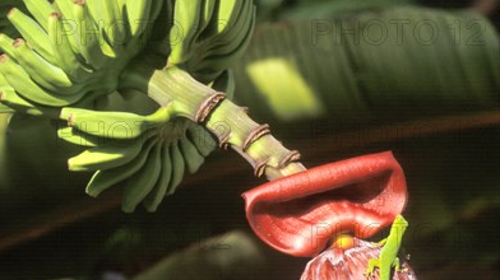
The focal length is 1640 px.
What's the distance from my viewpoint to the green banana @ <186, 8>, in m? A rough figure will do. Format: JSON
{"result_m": 1.57}
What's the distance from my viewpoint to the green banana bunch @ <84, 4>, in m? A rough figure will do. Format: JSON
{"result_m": 1.53}
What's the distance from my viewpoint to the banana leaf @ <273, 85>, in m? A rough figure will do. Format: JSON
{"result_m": 2.21}
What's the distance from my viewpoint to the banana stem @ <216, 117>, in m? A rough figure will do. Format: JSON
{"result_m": 1.52}
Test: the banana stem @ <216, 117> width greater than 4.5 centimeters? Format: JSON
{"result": false}
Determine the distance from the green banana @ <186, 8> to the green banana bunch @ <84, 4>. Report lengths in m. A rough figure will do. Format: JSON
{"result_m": 0.10}
